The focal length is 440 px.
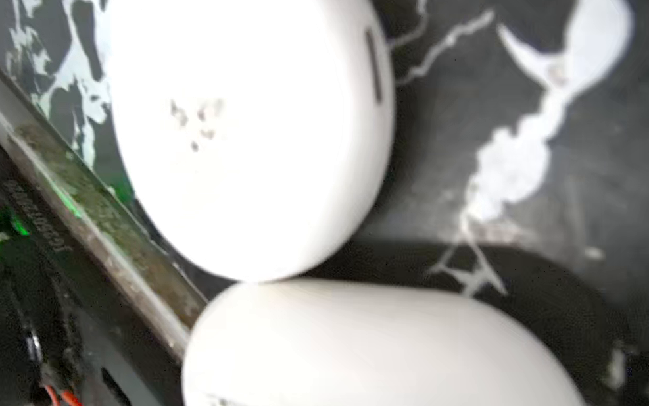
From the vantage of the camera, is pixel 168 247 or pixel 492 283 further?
pixel 168 247

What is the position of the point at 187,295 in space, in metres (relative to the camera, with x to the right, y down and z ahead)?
(-0.035, 0.022, 0.113)

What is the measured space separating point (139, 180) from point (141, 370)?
0.051m

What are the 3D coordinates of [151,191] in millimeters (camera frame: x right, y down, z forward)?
(-32, -2, 84)

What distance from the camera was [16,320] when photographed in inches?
4.99

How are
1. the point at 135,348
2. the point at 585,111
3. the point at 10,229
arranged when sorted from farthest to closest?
the point at 10,229
the point at 135,348
the point at 585,111

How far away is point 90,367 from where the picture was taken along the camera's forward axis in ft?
0.406

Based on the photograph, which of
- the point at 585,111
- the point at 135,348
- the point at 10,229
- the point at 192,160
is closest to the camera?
the point at 585,111

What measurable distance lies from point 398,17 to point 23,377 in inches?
5.51

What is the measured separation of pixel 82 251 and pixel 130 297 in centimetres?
2.3

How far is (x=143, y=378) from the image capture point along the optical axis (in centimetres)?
10.9

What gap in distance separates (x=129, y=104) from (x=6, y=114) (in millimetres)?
86

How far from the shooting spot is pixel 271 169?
0.065 metres

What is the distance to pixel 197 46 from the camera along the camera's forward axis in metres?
0.070

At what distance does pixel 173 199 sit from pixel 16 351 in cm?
8.8

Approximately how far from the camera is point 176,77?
0.243ft

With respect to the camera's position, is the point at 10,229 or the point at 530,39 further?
the point at 10,229

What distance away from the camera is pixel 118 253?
0.121 meters

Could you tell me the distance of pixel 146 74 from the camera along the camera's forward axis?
0.258 ft

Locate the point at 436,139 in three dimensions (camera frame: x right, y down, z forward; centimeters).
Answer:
(1.6, -0.8, 6.5)

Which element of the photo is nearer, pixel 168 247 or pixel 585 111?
pixel 585 111

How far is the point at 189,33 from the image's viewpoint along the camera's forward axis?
7.1 centimetres
